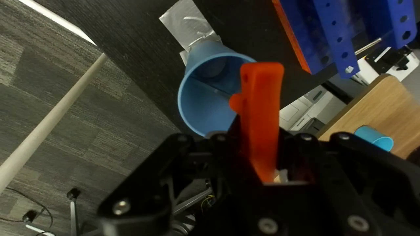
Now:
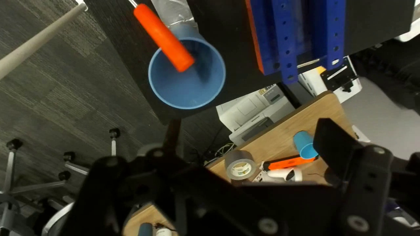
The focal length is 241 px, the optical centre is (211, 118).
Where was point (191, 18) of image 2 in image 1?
[212, 32]
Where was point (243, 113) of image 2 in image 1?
[285, 119]
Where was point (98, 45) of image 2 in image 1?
[129, 84]
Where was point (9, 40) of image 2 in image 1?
[52, 100]
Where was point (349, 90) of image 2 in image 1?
[405, 67]
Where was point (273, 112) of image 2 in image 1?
[319, 111]
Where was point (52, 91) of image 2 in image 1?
[96, 137]
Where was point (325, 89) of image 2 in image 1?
[374, 73]
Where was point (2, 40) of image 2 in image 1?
[46, 101]
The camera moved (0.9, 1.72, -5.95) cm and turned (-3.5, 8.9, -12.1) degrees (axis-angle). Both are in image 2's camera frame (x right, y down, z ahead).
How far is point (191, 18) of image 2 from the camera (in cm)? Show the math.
Match in image 1: (212, 32)
Lens distortion: small
Without the rotation = (212, 32) rotated by (3.5, -8.9, 12.1) degrees = (194, 13)
Shift in y = 13 − 18 = -5 px, too small to triangulate
Depth ≈ 37.4 cm
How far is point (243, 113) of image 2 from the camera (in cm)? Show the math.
Match in image 1: (285, 119)
Lens distortion: small
Without the rotation = (285, 119) rotated by (3.5, -8.9, 12.1) degrees = (246, 116)
Shift in x = 246 − 243 = 3 px, too small to triangulate
Depth ≈ 148.3 cm
